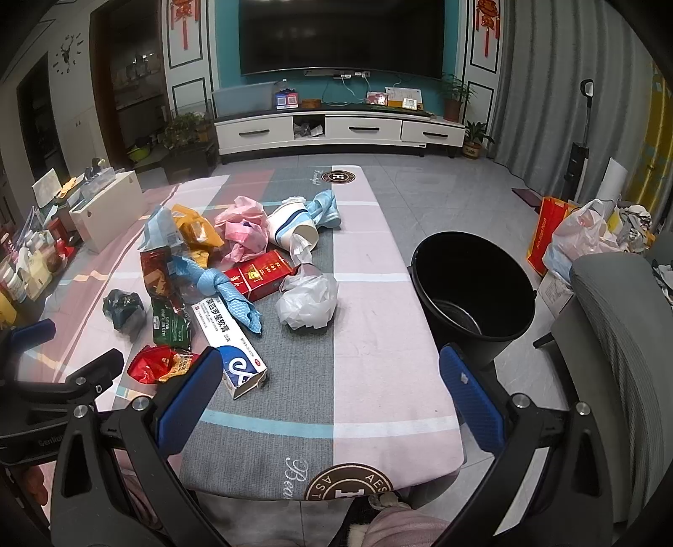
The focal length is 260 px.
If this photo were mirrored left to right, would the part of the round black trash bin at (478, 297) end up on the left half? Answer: yes
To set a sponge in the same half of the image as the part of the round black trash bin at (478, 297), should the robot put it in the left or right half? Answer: right
